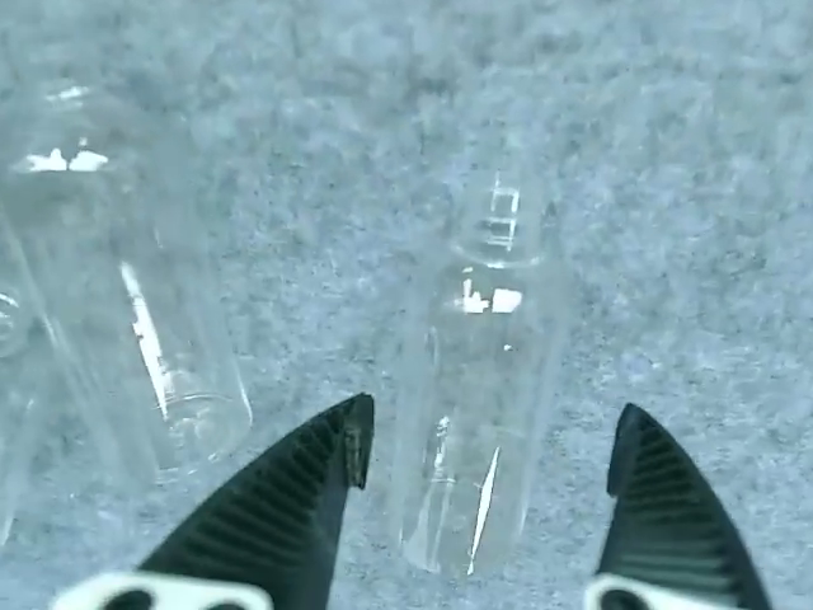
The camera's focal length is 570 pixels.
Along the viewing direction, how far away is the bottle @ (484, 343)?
Approx. 17.2 cm.
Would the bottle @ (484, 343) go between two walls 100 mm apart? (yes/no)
Yes.
